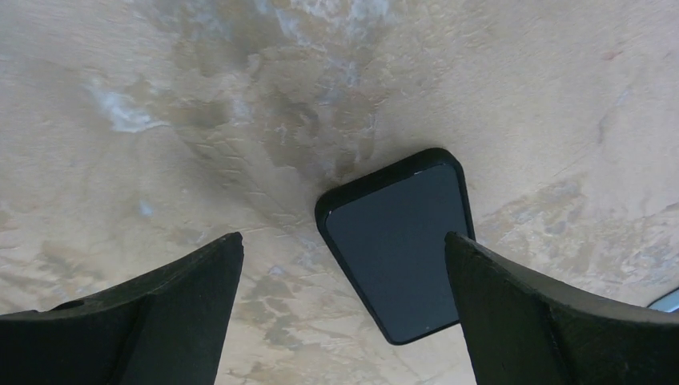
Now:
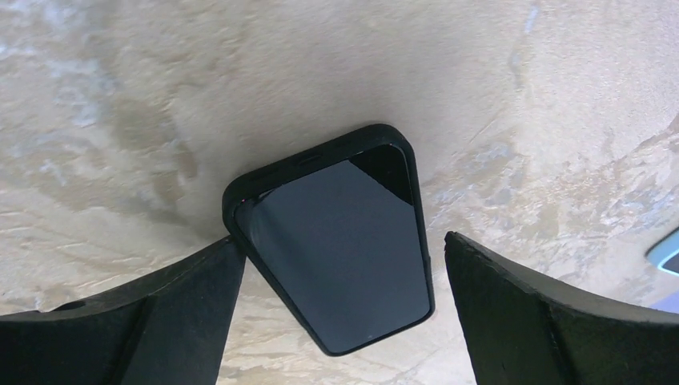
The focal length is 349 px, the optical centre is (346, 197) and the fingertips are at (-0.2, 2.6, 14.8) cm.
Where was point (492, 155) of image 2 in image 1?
[564, 191]
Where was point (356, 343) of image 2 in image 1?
[415, 334]
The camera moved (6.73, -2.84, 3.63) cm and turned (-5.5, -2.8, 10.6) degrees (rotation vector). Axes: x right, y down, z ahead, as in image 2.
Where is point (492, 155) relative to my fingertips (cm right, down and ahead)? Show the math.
In image 1: (564, 191)
Lens distortion: small
With the camera's turn undone = (564, 191) rotated by (5.5, 2.8, -10.6) degrees = (583, 113)
Disparity in x = 583 - 492 = 91 px
Pixels from centre = 583 - 346 = 237 px
Depth = (focal length * move right - pixels from centre * move ahead) / disparity = (349 * 6.73 - 237 * 3.63) / 91 = (2348.77 - 860.31) / 91 = 1488.46 / 91 = 16.4 cm
Right of the camera = (x - centre x) * depth / focal length = (492 - 346) * 16.4 / 349 = 6.9 cm
Down from the camera = (y - centre y) * depth / focal length = (155 - 197) * 16.4 / 349 = -2.0 cm
Offset = (right, down, depth) - fingertips = (6.9, -2.0, 16.4) - (-0.2, 2.6, 14.8) = (7.1, -4.6, 1.6) cm
Between the fingers? no
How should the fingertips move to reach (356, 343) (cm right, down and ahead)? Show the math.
In image 1: (415, 334)
Lens distortion: small
With the camera's turn undone = (415, 334) rotated by (5.5, 2.8, -10.6) degrees = (451, 282)
Disparity in x = 451 - 356 = 95 px
Pixels from centre = 451 - 346 = 105 px
Depth = (focal length * move right - pixels from centre * move ahead) / disparity = (349 * 6.73 - 105 * 3.63) / 95 = (2348.77 - 381.15) / 95 = 1967.62 / 95 = 20.7 cm
Right of the camera = (x - centre x) * depth / focal length = (356 - 346) * 20.7 / 349 = 0.6 cm
Down from the camera = (y - centre y) * depth / focal length = (343 - 197) * 20.7 / 349 = 8.7 cm
Offset = (right, down, depth) - fingertips = (0.6, 8.7, 20.7) - (-0.2, 2.6, 14.8) = (0.8, 6.1, 5.9) cm
Between the fingers? no
